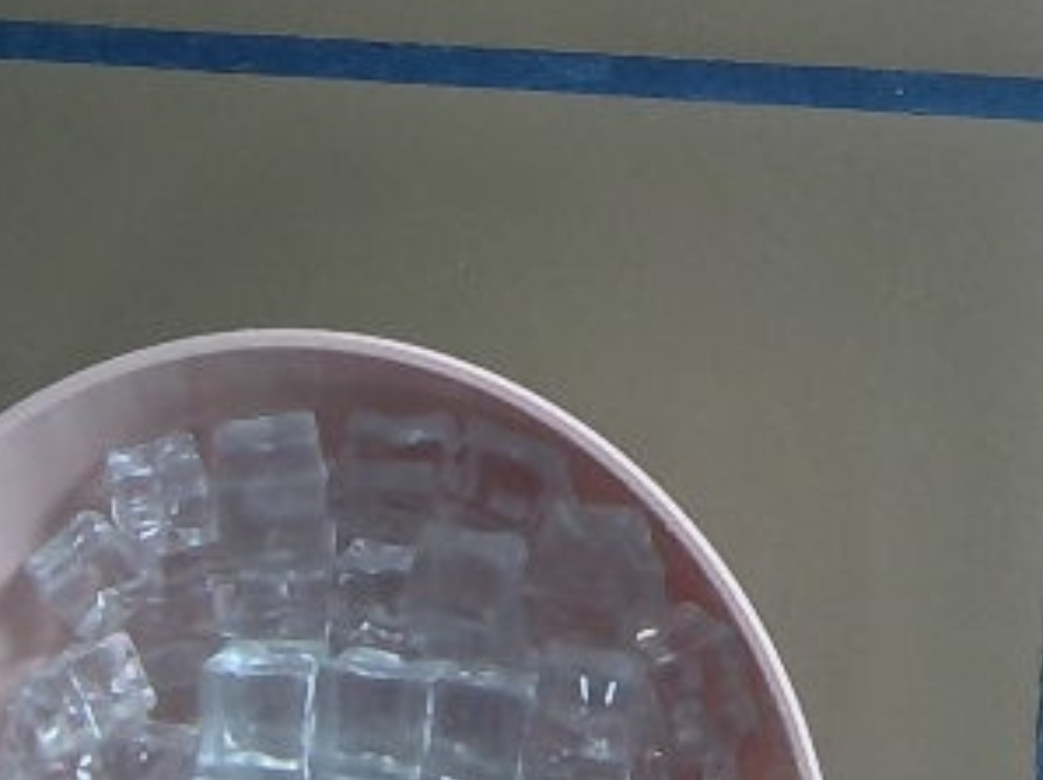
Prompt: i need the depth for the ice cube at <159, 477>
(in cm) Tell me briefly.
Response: The distance between the lens and the ice cube at <159, 477> is 34cm.

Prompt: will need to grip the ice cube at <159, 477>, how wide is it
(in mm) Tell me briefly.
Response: The ice cube at <159, 477> is approximately 21mm in width.

